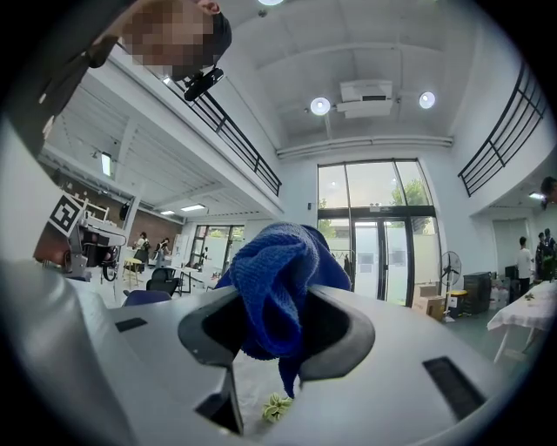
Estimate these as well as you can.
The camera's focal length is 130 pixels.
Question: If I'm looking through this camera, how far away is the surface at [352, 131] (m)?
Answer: 3.60 m

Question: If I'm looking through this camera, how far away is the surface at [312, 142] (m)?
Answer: 4.25 m

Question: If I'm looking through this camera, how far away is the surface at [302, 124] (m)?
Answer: 4.05 m

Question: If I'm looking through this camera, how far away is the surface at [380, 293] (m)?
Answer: 2.49 m

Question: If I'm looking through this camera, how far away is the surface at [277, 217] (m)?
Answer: 3.69 m

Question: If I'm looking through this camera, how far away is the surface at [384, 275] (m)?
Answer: 2.59 m

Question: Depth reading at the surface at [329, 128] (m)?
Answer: 3.48 m

